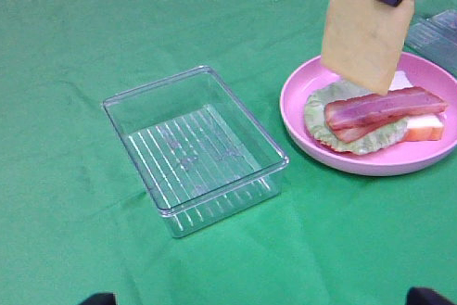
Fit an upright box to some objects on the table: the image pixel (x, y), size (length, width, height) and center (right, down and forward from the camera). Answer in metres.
1. clear plastic tray: [202, 158]; [0.189, 0.130, 0.049]; [-0.036, -0.007, 0.496] m

